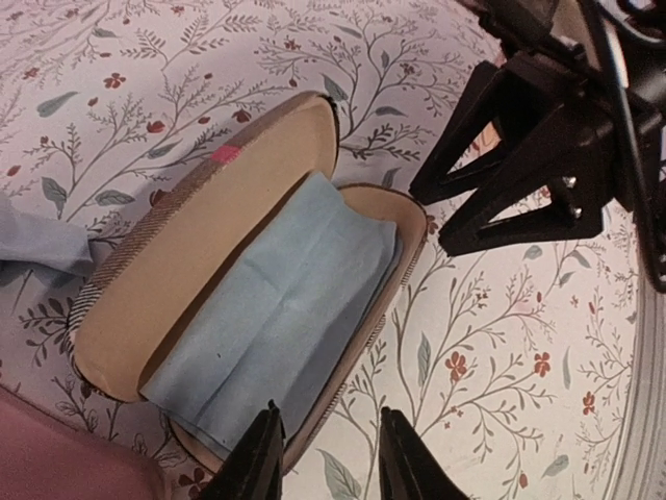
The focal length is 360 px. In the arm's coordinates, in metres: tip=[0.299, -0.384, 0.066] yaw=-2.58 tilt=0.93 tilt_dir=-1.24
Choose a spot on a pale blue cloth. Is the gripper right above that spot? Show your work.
Pale blue cloth: pixel (266, 339)
Spot straight below the gripper: (296, 418)
Gap right in the image ≈ -0.014 m
Gap up in the image ≈ 0.035 m
Image right, in the arm's axes = (cos(yaw), sin(yaw)) = (cos(-2.58), sin(-2.58)) = (-0.846, -0.533)
Image up, in the arm's axes = (-sin(yaw), cos(yaw)) = (0.533, -0.846)
Move = gap right × image right + gap up × image up = -0.014 × (-0.846, -0.533) + 0.035 × (0.533, -0.846) = (0.030, -0.022) m
New position = tip + move = (0.299, -0.384) + (0.030, -0.022) = (0.329, -0.406) m
Length of the move = √(0.030² + (-0.022)²) = 0.037 m
Lined up (within 0.02 m)? 0.037 ≥ 0.02, so no
